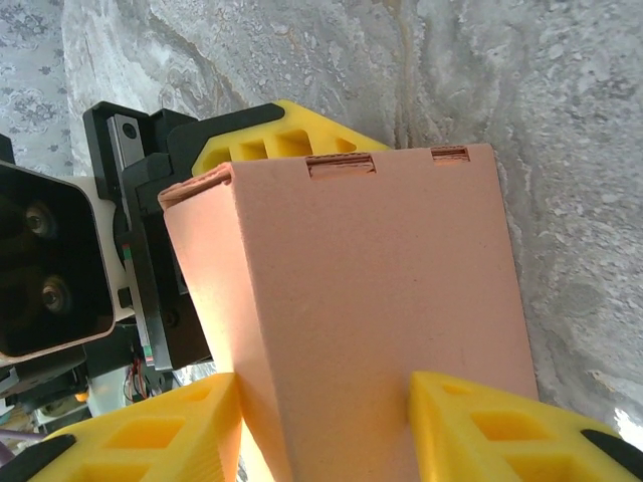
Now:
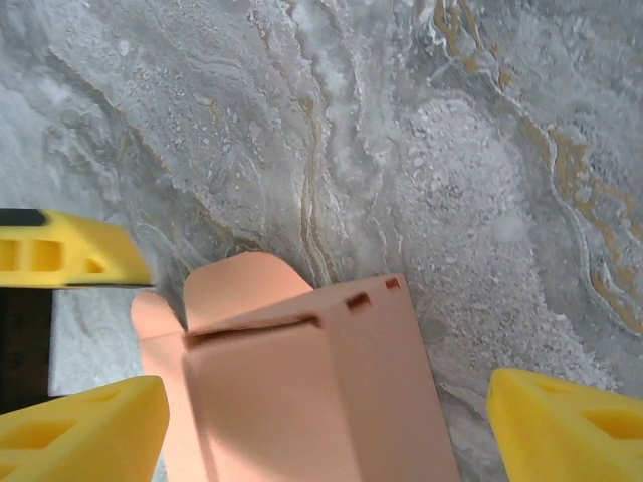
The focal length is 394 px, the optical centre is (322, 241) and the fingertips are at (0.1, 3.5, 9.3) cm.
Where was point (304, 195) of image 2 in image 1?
[398, 126]
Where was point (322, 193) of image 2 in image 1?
[418, 119]
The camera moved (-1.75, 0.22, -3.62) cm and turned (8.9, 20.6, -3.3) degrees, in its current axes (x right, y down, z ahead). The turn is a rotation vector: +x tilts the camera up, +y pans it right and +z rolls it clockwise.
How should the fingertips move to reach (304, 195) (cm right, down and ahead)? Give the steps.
Match in image 1: (398, 126)
Lens distortion: small
Corrected for the turn = (398, 126) rotated by (-8.9, -20.6, 3.3) degrees = (259, 191)
Disparity in x = 259 - 304 = -45 px
Pixels from centre = 259 - 322 = -63 px
Depth = (focal length × move right - pixels from centre × move ahead) / disparity = (394 × (-1.75) - (-63) × (-3.62)) / (-45) = (-689.5 - 228.06) / (-45) = -917.56 / (-45) = 20.4 cm
Right of the camera = (x - centre x) × depth / focal length = (304 - 322) × 20.4 / 394 = -0.9 cm
Down from the camera = (y - centre y) × depth / focal length = (195 - 241) × 20.4 / 394 = -2.4 cm
From the fingertips = (right, down, depth) - fingertips = (-0.9, -2.4, 20.4) - (0.1, 3.5, 9.3) = (-1.0, -5.9, 11.1) cm
Between the fingers? no
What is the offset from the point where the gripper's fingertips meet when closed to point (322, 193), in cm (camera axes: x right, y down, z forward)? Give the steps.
Match in image 1: (418, 119)
Lens distortion: small
Corrected for the turn = (418, 119) rotated by (-8.9, -20.6, 3.3) degrees = (278, 187)
Disparity in x = 278 - 322 = -44 px
Pixels from centre = 278 - 322 = -44 px
Depth = (focal length × move right - pixels from centre × move ahead) / disparity = (394 × (-1.75) - (-44) × (-3.62)) / (-44) = (-689.5 - 159.28) / (-44) = -848.78 / (-44) = 19.3 cm
Right of the camera = (x - centre x) × depth / focal length = (322 - 322) × 19.3 / 394 = 0.0 cm
Down from the camera = (y - centre y) × depth / focal length = (193 - 241) × 19.3 / 394 = -2.4 cm
From the fingertips = (right, down, depth) - fingertips = (0.0, -2.4, 19.3) - (0.1, 3.5, 9.3) = (-0.1, -5.9, 10.0) cm
Between the fingers? no
